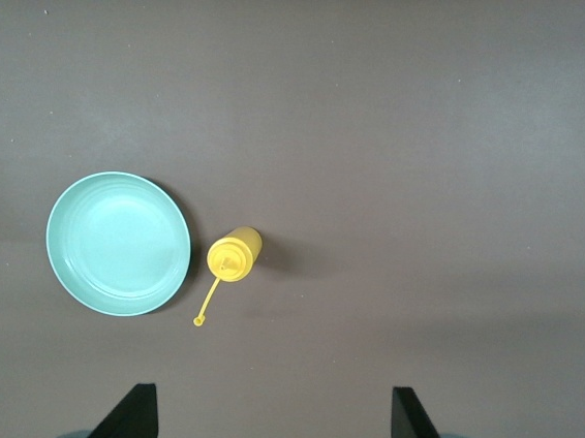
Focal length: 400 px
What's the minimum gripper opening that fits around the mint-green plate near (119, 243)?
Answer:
19.9 cm
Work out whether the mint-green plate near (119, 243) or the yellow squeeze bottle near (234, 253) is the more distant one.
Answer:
the mint-green plate
